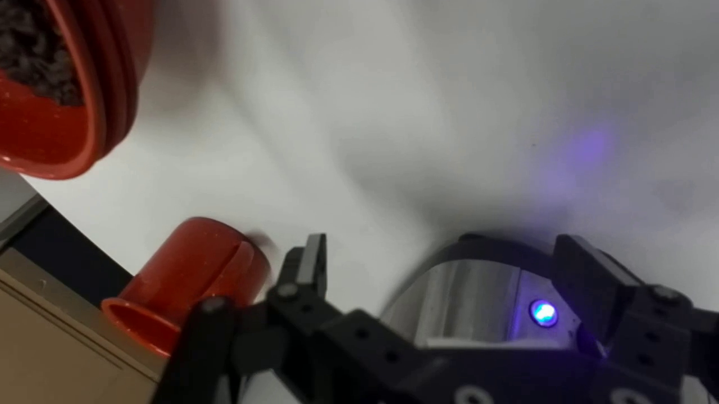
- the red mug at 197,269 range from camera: 275 millimetres
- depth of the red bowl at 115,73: 140 millimetres
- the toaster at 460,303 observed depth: 178 millimetres
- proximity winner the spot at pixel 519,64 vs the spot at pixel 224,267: the spot at pixel 519,64
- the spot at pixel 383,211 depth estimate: 229 millimetres
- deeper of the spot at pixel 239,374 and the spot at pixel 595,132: the spot at pixel 595,132
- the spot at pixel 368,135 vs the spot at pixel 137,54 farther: the spot at pixel 368,135
